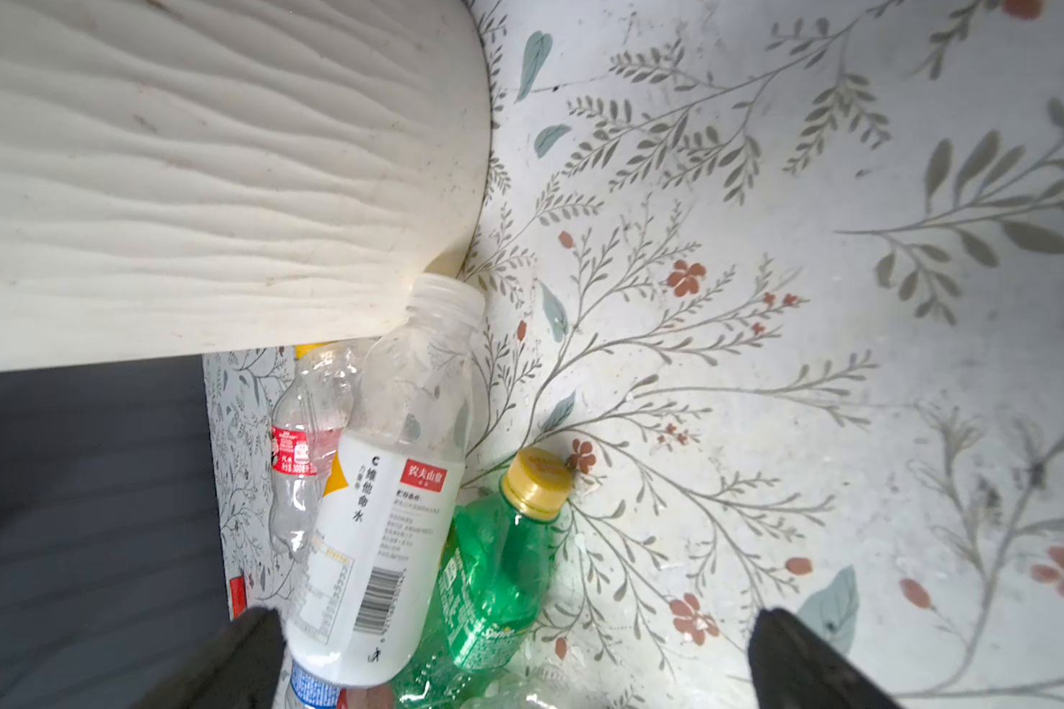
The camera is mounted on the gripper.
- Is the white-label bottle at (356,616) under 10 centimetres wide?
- Yes.
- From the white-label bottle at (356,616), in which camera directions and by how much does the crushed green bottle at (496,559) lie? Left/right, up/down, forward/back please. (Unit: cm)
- Right: 6.1 centimetres, up: 1.9 centimetres and forward: 1.2 centimetres.
